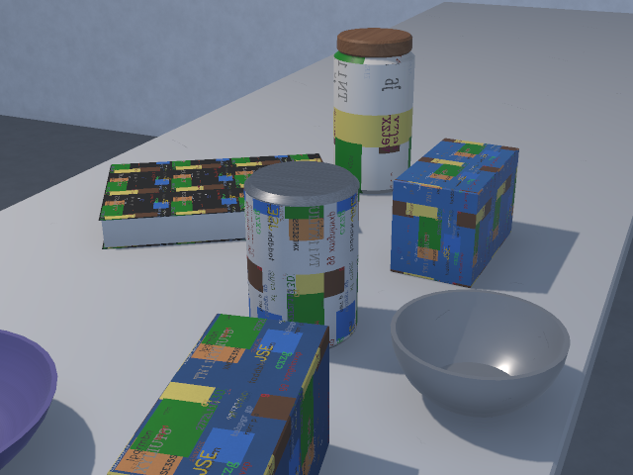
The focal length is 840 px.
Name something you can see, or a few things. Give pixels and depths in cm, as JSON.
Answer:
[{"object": "can", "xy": [304, 245], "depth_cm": 51.3}, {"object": "book", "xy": [180, 201], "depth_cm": 72.3}, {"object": "bowl", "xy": [479, 349], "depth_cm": 53.2}, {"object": "jar", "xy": [373, 105], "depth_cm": 76.8}]

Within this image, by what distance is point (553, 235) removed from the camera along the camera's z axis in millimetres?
719

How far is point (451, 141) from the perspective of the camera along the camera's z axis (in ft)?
2.334

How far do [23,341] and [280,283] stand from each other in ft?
0.514

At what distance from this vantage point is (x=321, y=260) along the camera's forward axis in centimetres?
51.9

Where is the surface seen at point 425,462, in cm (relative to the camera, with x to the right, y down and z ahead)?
(5.9, 12.1, 44.8)

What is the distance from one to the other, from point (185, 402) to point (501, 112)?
31.30 inches

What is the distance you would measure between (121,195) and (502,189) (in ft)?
1.076

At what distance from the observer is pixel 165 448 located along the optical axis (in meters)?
0.341

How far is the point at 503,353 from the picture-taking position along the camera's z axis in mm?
525

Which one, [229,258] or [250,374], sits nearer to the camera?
[250,374]

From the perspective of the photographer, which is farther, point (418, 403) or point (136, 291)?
point (136, 291)

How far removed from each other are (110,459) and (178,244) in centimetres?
27.8

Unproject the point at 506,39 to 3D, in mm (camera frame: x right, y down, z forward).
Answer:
(344, -358, 1510)

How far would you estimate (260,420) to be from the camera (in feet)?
1.176

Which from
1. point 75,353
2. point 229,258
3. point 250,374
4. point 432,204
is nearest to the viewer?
point 250,374

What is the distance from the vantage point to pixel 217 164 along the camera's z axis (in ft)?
2.657

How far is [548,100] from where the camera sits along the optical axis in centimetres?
112.3
